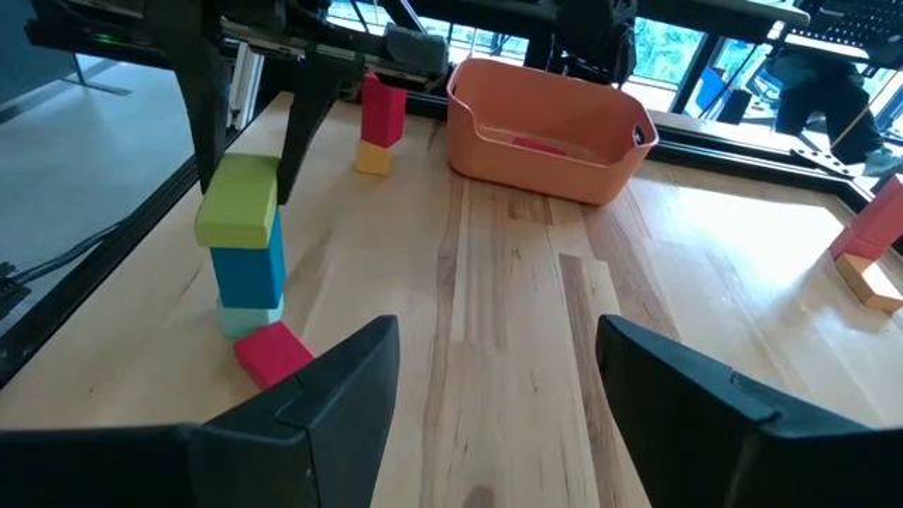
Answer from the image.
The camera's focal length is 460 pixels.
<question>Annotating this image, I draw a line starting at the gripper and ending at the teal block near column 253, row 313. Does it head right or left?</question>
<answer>Left</answer>
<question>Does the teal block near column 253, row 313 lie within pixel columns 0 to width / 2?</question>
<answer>Yes</answer>
